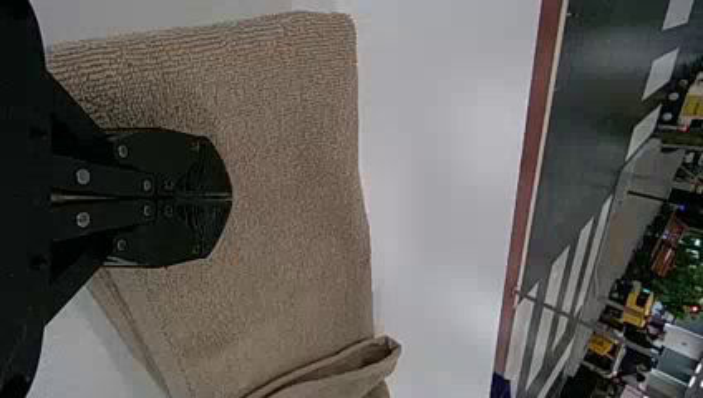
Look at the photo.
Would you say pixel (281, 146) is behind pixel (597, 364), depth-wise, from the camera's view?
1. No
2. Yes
1.
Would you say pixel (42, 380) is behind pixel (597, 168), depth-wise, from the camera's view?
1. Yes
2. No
2.
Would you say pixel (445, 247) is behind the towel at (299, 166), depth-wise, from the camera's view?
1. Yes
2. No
1.
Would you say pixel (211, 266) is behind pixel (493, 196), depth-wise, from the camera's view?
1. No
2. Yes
1.
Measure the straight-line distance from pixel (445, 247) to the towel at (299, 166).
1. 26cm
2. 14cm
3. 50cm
1.
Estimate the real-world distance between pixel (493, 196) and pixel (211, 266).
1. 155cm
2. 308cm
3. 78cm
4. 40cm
4.
